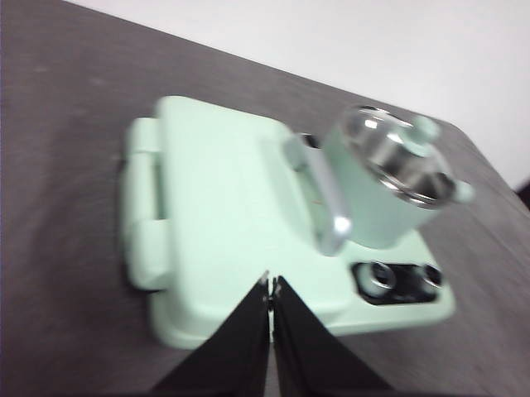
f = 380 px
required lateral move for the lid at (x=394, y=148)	Right.
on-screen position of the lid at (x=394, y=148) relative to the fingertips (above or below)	Above.
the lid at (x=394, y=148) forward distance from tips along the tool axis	0.309 metres.
